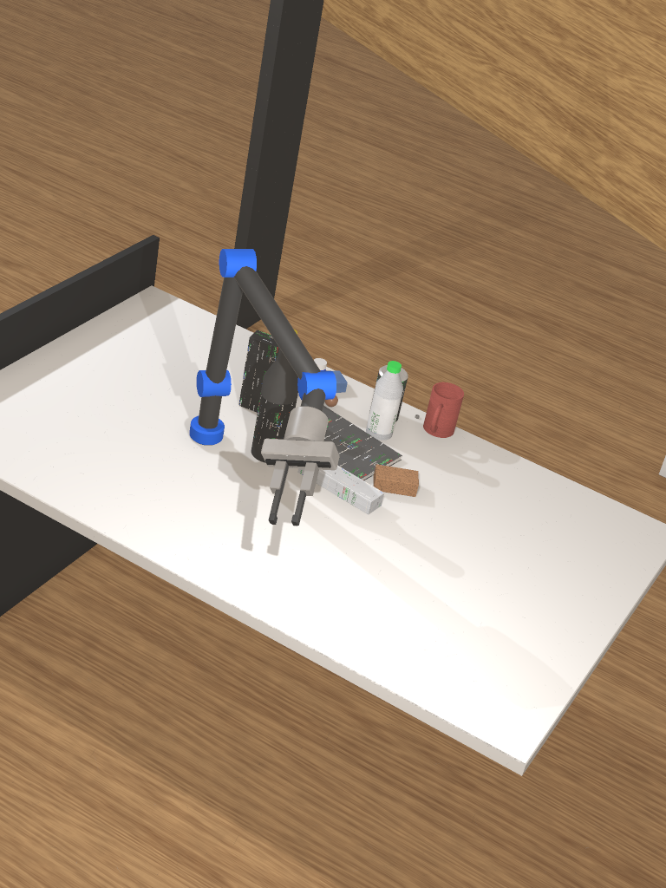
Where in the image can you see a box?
[395, 480]

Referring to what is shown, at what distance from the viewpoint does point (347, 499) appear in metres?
2.94

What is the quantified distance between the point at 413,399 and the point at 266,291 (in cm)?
203.4

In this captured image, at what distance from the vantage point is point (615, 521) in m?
3.05

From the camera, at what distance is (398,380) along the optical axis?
10.125 feet

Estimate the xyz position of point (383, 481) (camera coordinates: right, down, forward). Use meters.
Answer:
(0.105, 0.078, 2.981)

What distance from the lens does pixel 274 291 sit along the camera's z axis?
499.5 cm

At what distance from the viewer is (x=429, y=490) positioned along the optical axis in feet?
9.94

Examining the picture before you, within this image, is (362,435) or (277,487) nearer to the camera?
(277,487)

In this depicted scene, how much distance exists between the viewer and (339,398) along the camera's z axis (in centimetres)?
326.5

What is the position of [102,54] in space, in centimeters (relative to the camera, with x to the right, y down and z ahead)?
(-109.0, -184.5, 678.6)

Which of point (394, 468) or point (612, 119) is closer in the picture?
point (394, 468)

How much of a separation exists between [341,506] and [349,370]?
1.93 meters

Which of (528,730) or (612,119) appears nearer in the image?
(528,730)

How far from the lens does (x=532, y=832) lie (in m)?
3.30

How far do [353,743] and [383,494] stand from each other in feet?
2.59

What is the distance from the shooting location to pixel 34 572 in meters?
3.64

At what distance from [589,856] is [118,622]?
1284 millimetres
